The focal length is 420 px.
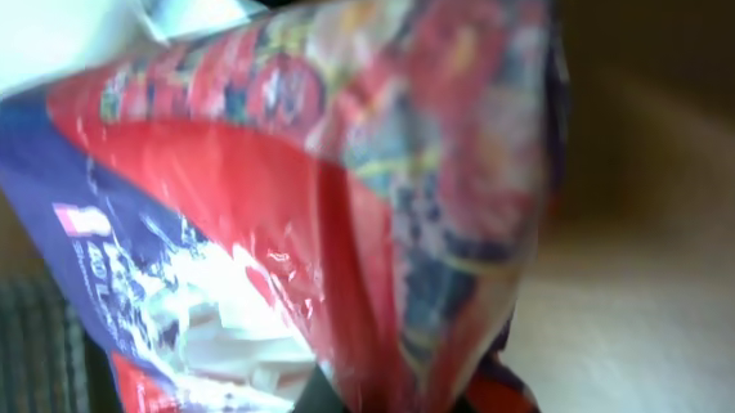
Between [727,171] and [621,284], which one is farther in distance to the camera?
[621,284]

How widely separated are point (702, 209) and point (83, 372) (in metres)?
0.76

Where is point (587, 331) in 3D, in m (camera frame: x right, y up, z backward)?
(0.087, -0.049, -0.164)

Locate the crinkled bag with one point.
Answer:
[295, 228]

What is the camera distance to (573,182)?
16.4cm

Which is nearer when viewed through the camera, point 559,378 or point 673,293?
point 673,293

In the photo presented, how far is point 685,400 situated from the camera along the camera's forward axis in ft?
0.47

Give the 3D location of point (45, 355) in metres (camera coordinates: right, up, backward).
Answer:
(-0.457, -0.212, -0.592)

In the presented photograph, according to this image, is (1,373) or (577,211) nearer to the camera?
(577,211)

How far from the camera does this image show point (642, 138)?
146 millimetres

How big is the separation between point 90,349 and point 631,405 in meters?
0.71

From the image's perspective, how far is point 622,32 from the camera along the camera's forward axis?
14.8 cm

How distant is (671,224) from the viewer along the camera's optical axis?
142 mm

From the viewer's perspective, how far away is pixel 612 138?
153 mm

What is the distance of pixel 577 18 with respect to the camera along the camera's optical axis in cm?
15.7

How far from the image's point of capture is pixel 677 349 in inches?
5.67

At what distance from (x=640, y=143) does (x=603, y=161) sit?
1.3cm

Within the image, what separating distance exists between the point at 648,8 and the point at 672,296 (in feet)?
0.33
